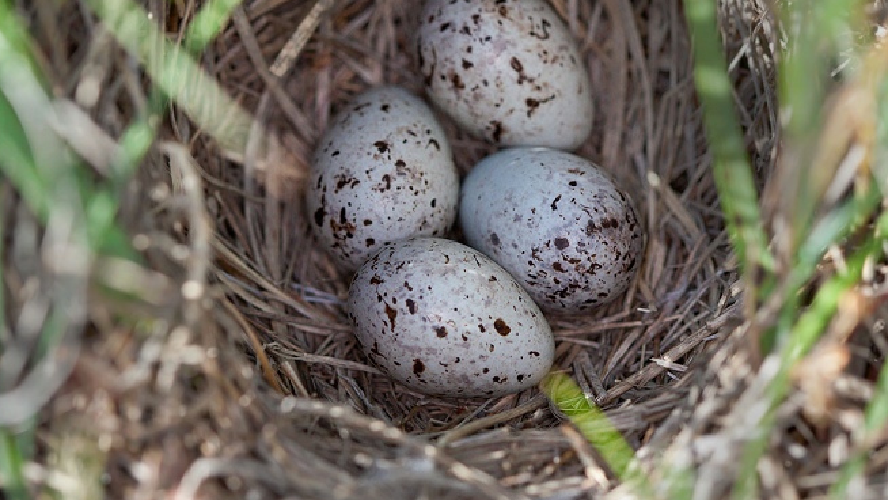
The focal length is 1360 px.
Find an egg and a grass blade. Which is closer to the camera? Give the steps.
Egg: at (448, 319), depth ≈ 13.5 cm
Grass blade: at (714, 57), depth ≈ 10.9 cm
Compare the depths: 10.9 < 13.5
Closer: grass blade
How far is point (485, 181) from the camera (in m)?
0.149
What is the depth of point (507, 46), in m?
0.148
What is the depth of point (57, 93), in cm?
10.9
